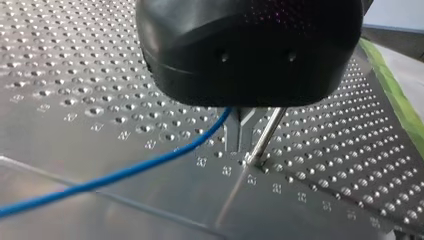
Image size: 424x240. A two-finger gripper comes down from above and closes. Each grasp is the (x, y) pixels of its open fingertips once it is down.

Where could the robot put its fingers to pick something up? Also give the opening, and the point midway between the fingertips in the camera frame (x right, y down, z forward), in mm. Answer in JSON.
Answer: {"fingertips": [[182, 118], [230, 161]], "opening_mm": 56, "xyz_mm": [-8, 7, 238]}

